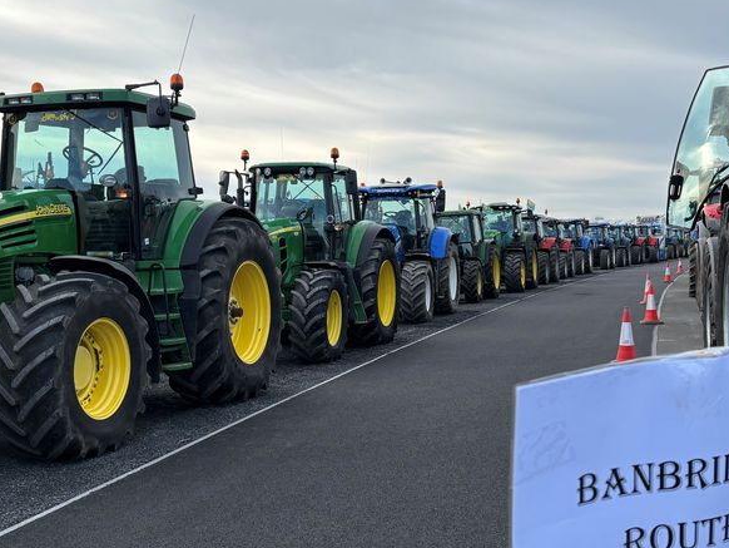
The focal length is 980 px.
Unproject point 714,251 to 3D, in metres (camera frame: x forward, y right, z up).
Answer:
(7.30, 2.61, 0.17)

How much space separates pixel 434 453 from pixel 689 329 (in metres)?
8.42

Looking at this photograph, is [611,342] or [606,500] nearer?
[606,500]

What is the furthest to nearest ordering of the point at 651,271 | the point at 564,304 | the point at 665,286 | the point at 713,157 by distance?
1. the point at 651,271
2. the point at 665,286
3. the point at 564,304
4. the point at 713,157

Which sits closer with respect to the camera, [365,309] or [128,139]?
[128,139]

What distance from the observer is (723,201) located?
7096 millimetres

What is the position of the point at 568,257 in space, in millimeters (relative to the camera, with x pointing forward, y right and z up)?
(35758, 7429, 590)

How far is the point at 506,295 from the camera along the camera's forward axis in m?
25.5

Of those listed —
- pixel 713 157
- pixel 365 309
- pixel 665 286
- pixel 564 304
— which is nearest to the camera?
pixel 713 157

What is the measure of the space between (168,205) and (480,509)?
4.45 meters

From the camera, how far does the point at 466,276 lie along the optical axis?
22.1 m

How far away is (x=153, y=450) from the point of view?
269 inches

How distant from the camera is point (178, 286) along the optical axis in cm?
813

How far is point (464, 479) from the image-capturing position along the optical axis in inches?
230

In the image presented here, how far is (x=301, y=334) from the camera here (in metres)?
11.2

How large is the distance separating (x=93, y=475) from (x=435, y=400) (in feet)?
11.3

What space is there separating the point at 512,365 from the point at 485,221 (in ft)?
49.7

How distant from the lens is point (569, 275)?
1427 inches

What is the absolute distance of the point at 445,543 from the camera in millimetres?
4656

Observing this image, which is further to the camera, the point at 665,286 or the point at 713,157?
the point at 665,286

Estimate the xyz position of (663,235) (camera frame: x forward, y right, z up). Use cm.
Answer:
(5828, 1776, 230)

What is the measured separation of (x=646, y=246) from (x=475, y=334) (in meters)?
45.3

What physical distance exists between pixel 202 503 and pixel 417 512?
1.21m
